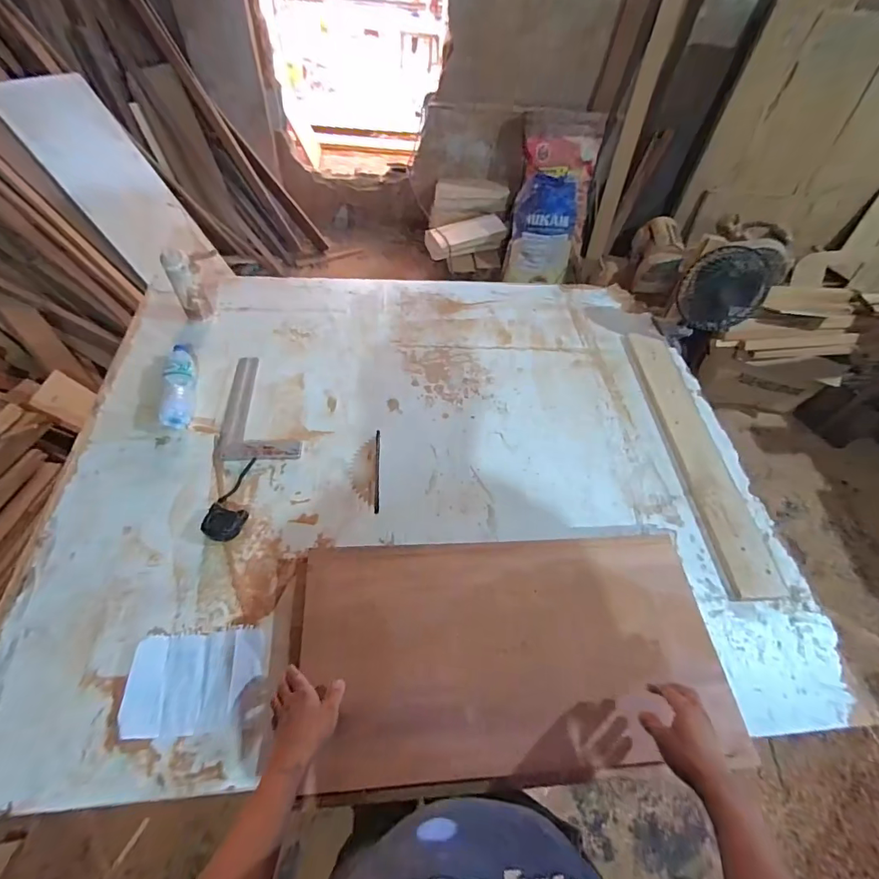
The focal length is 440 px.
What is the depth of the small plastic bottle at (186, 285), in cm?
111.2
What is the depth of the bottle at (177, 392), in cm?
103.5
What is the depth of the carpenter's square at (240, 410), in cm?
103.6
